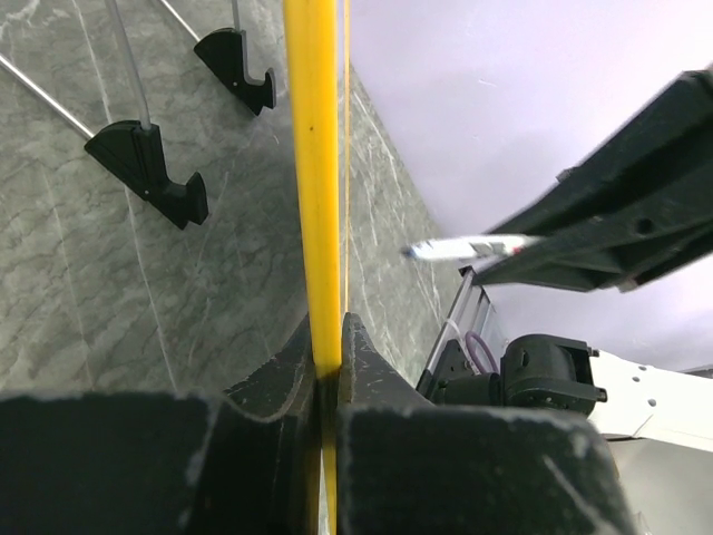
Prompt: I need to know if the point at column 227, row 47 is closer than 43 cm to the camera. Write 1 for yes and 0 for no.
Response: 1

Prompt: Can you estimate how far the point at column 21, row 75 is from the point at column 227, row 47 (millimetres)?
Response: That's roughly 155 mm.

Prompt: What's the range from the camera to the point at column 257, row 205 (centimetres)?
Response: I'd estimate 34.3 cm.

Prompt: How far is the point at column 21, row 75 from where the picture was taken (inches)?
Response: About 8.9 in from the camera.

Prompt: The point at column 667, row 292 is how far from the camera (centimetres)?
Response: It's roughly 61.3 cm from the lens.

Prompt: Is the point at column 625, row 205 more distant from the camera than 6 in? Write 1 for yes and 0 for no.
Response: 1

